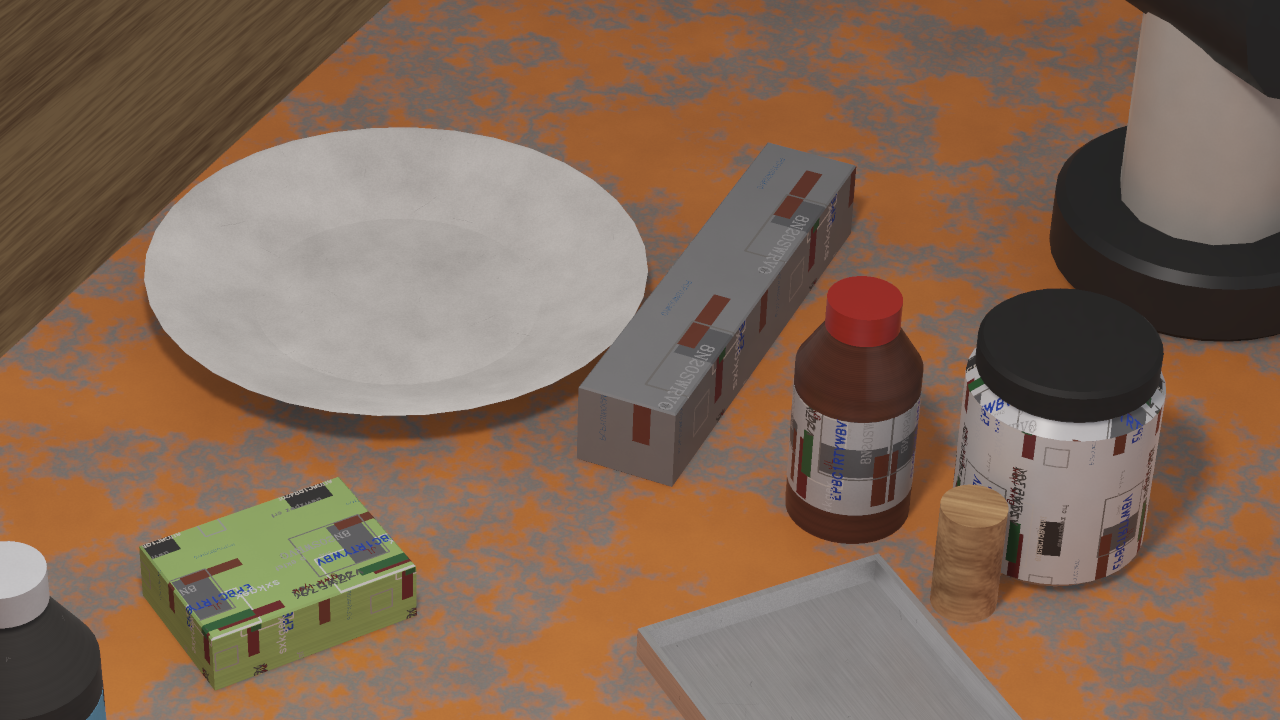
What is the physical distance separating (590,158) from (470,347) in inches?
6.54

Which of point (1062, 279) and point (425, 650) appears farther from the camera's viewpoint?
point (1062, 279)

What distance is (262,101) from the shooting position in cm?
334.2

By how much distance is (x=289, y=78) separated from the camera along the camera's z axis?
3379 millimetres

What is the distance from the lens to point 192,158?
325.5 centimetres

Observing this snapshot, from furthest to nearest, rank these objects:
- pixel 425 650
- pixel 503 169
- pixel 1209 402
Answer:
pixel 503 169 > pixel 1209 402 > pixel 425 650

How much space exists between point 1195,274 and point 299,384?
1.285 feet

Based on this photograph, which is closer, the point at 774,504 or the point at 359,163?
the point at 774,504

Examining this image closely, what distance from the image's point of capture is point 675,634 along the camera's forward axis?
51.00 inches

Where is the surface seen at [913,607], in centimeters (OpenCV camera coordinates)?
(10.7, 9.7, 130.6)

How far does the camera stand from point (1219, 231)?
1469 mm

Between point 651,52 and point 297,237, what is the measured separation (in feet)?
0.78

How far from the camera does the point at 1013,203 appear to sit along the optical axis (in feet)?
5.11

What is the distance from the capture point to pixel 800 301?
1484 millimetres

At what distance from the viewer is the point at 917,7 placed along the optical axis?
5.576 ft

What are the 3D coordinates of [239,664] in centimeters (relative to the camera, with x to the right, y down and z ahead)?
(-15.3, 11.6, 127.1)

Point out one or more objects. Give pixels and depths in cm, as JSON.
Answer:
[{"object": "plate", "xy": [395, 271], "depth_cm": 149.1}, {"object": "jar", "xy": [1064, 430], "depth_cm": 128.6}]

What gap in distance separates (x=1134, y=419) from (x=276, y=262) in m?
0.41
